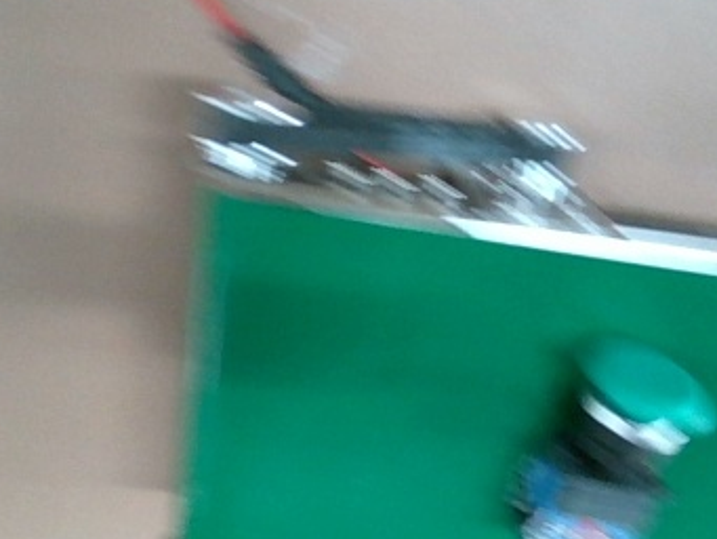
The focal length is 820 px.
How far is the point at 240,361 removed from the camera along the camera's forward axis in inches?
10.68

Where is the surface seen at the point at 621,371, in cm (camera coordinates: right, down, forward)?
(8.7, 3.4, 27.1)

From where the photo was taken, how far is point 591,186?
325mm

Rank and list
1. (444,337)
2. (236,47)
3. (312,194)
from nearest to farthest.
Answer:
(312,194) → (444,337) → (236,47)

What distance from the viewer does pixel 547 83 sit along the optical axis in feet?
1.009

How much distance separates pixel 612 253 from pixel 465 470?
0.305ft

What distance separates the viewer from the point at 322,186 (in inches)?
9.93

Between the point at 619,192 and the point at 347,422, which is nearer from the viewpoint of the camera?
the point at 347,422

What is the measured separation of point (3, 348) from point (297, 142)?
179 mm

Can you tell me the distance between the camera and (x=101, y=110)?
0.996 ft

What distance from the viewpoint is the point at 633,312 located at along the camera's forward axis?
0.269 metres

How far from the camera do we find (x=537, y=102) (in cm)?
31.0

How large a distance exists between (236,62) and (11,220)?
0.361 feet

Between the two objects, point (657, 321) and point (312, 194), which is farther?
point (657, 321)

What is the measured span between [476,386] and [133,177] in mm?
152

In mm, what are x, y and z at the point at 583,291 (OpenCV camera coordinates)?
(73, 7, 265)

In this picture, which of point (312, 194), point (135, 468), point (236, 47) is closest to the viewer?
point (312, 194)

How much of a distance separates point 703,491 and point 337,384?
5.59 inches

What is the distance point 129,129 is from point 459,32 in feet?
0.420

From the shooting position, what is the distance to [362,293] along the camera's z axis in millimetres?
263

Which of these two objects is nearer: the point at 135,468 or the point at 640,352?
the point at 640,352

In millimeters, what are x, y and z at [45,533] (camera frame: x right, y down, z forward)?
(-149, 125, 381)

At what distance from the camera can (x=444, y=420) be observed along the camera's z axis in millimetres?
282
